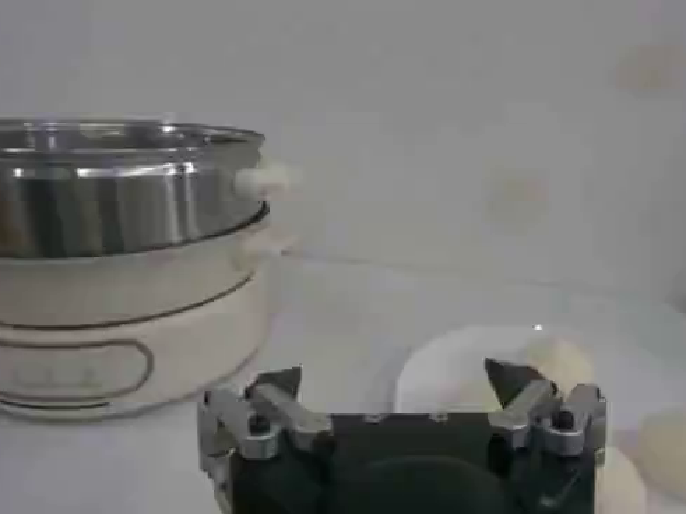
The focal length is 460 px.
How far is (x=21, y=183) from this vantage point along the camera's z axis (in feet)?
0.989

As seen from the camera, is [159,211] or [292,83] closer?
[159,211]

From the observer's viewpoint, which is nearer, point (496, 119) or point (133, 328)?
point (133, 328)

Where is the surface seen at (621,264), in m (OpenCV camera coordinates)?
(0.426, 0.012, 0.667)

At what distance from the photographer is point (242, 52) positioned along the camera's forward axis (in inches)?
28.07

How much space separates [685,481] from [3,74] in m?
1.094

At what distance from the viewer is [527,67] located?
2.037 feet

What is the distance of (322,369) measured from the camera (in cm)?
49.5

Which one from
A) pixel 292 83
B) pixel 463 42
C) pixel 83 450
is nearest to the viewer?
pixel 83 450

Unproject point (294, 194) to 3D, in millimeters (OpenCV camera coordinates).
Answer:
(-79, -101, 755)

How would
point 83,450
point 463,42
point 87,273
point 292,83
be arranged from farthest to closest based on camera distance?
point 292,83 → point 463,42 → point 83,450 → point 87,273

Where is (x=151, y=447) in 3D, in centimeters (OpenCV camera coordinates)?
(-16.0, 16.0, 38.9)

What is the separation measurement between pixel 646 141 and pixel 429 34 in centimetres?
34.2

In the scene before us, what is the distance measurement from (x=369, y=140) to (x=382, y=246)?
0.168m

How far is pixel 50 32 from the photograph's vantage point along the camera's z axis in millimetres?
786

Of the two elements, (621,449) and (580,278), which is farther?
(580,278)

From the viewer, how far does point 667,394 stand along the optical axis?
1.324 feet

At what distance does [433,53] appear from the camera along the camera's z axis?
2.108 feet

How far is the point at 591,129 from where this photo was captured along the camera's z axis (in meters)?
0.625

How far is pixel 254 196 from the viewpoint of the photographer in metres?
0.405

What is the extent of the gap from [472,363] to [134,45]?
0.715 metres

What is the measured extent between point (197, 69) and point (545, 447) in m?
0.768

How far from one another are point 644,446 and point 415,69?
1.776 ft
